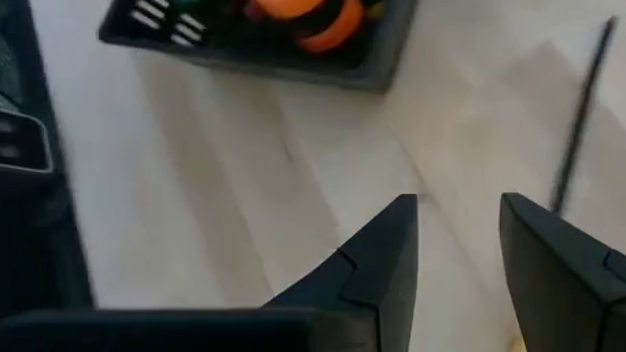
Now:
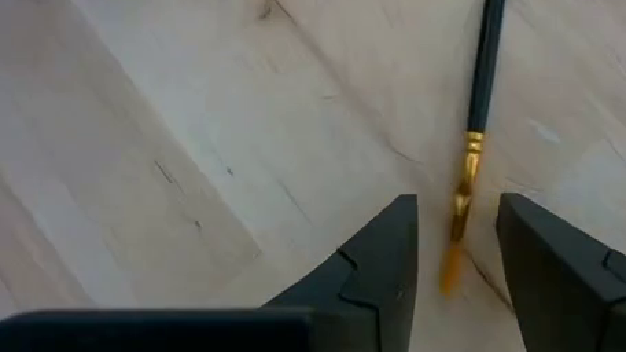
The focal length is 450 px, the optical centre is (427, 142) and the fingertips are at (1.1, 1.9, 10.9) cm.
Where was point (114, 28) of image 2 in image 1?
[332, 188]
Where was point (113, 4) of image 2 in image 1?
[333, 177]
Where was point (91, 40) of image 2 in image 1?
[318, 195]
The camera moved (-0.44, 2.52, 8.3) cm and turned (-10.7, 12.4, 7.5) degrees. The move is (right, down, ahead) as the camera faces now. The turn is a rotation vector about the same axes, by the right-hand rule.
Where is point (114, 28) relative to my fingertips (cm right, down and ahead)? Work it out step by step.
In image 1: (332, 188)
Lens distortion: small
Corrected for the turn = (332, 188) rotated by (10.7, -12.4, -7.5) degrees = (226, 123)
Shift in x = 226 - 114 = 112 px
Pixels from centre = 226 - 427 = -201 px
Depth = (focal length * move right - pixels from centre * move ahead) / shift = (450 * (-0.44) - (-201) * 8.3) / 112 = (-198 - (-1668.3)) / 112 = 1470.3 / 112 = 13.1 cm
Right of the camera = (x - centre x) * depth / focal length = (114 - 427) * 13.1 / 450 = -9.1 cm
Down from the camera = (y - centre y) * depth / focal length = (28 - 142) * 13.1 / 450 = -3.3 cm
From the fingertips = (right, down, depth) - fingertips = (-9.1, -3.3, 13.1) - (1.1, 1.9, 10.9) = (-10.2, -5.2, 2.2) cm
Would the fingertips close on that exact spot? no
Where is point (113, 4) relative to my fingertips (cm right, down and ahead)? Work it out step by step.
In image 1: (333, 177)
Lens distortion: small
Corrected for the turn = (333, 177) rotated by (10.7, -12.4, -7.5) degrees = (225, 112)
Shift in x = 225 - 113 = 112 px
Pixels from centre = 225 - 427 = -202 px
Depth = (focal length * move right - pixels from centre * move ahead) / shift = (450 * (-0.44) - (-202) * 8.3) / 112 = (-198 - (-1676.6)) / 112 = 1478.6 / 112 = 13.2 cm
Right of the camera ≈ -9.4 cm
Down from the camera ≈ -4.1 cm
From the fingertips = (right, down, depth) - fingertips = (-9.4, -4.1, 13.2) - (1.1, 1.9, 10.9) = (-10.5, -6.0, 2.3) cm
Would the fingertips close on that exact spot? no
